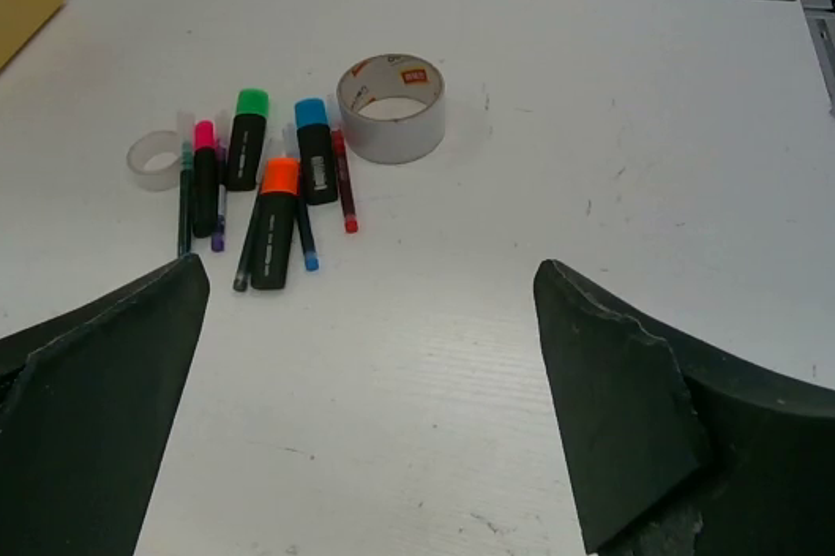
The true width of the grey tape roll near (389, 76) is 8.0 cm.
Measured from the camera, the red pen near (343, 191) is 46.8 cm away.
